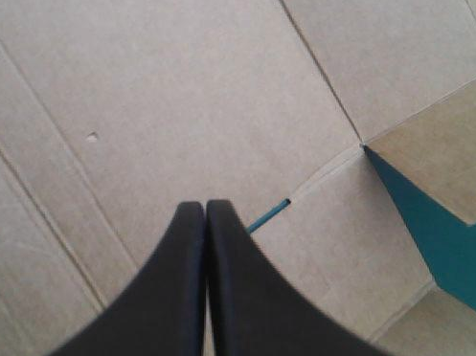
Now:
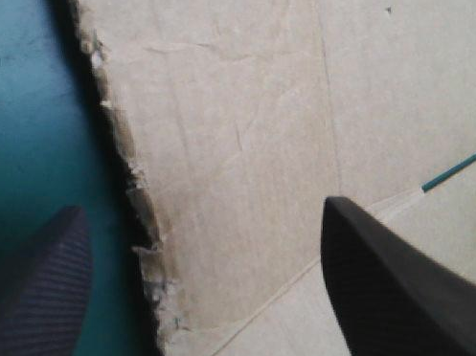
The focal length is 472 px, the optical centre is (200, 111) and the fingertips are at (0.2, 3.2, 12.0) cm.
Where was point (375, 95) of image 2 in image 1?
[106, 205]
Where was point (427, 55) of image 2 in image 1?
[159, 150]
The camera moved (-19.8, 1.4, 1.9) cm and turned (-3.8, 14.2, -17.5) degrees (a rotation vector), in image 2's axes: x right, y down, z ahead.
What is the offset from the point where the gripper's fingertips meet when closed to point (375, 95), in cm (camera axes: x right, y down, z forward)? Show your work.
Match in image 1: (106, 205)
Lens distortion: small
With the camera's turn undone = (106, 205) rotated by (3.8, -14.2, 17.5) degrees = (-44, 126)
Parallax in x = -44 - 375 = -419 px
Pixels from centre = -44 - 200 = -244 px
Depth = (focal length · move right - pixels from centre · move ahead) / parallax = (472 · (-19.8) - (-244) · 1.9) / (-419) = (-9345.6 - (-463.6)) / (-419) = -8882 / (-419) = 21.2 cm
Right of the camera = (x - centre x) · depth / focal length = (375 - 200) · 21.2 / 472 = 7.9 cm
Down from the camera = (y - centre y) · depth / focal length = (95 - 111) · 21.2 / 472 = -0.7 cm
Offset = (right, down, depth) - fingertips = (7.9, -0.7, 21.2) - (0.2, 3.2, 12.0) = (7.7, -3.9, 9.2) cm
Would closing now pinch that exact spot? no
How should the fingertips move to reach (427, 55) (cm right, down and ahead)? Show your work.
Match in image 1: (159, 150)
Lens distortion: small
With the camera's turn undone = (159, 150) rotated by (3.8, -14.2, 17.5) degrees = (32, 87)
Parallax in x = 32 - 427 = -395 px
Pixels from centre = 32 - 200 = -168 px
Depth = (focal length · move right - pixels from centre · move ahead) / parallax = (472 · (-19.8) - (-168) · 1.9) / (-395) = (-9345.6 - (-319.2)) / (-395) = -9026.4 / (-395) = 22.9 cm
Right of the camera = (x - centre x) · depth / focal length = (427 - 200) · 22.9 / 472 = 11.0 cm
Down from the camera = (y - centre y) · depth / focal length = (55 - 111) · 22.9 / 472 = -2.7 cm
Offset = (right, down, depth) - fingertips = (11.0, -2.7, 22.9) - (0.2, 3.2, 12.0) = (10.8, -5.9, 10.9) cm
Would closing now pinch that exact spot? no
